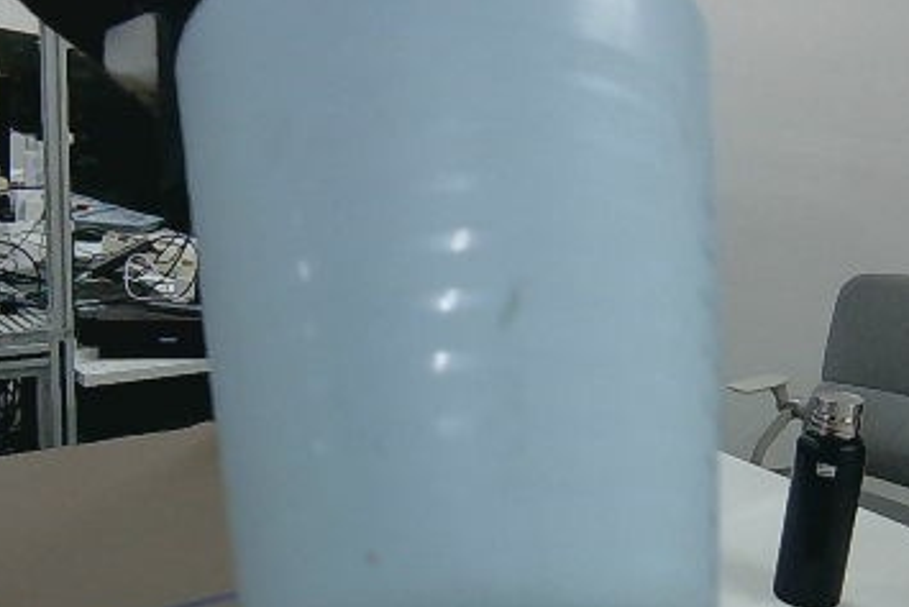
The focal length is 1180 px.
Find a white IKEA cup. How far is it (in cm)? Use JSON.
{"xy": [446, 131], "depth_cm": 14.3}
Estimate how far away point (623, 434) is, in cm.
14.5
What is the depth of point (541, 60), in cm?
14.6
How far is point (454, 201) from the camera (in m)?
0.142
